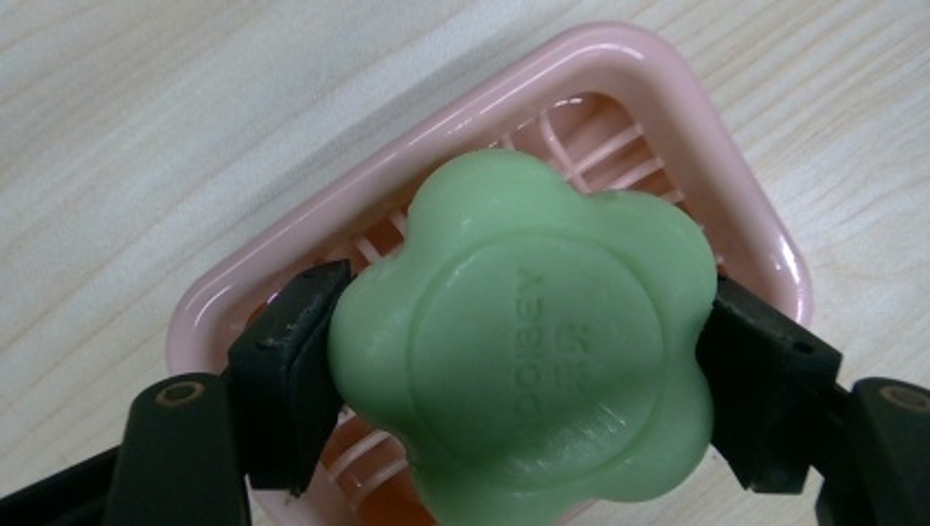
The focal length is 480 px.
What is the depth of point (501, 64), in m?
0.123
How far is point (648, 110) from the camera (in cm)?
10.1
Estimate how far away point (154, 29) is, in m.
0.118
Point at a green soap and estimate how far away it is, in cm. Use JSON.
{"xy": [514, 334], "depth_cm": 7.0}
